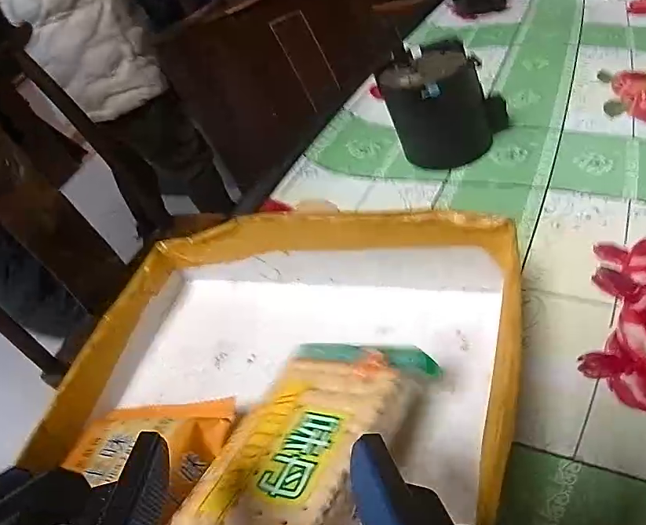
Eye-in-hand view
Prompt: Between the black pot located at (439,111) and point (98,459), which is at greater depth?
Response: the black pot located at (439,111)

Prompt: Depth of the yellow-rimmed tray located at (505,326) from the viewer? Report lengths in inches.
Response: approximately 5.7 in

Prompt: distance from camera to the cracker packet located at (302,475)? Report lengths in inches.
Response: approximately 5.1 in

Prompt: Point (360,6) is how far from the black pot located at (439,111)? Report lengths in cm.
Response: approximately 113.4 cm

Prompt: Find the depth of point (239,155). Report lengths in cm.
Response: approximately 169.9 cm

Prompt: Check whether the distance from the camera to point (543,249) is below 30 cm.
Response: yes

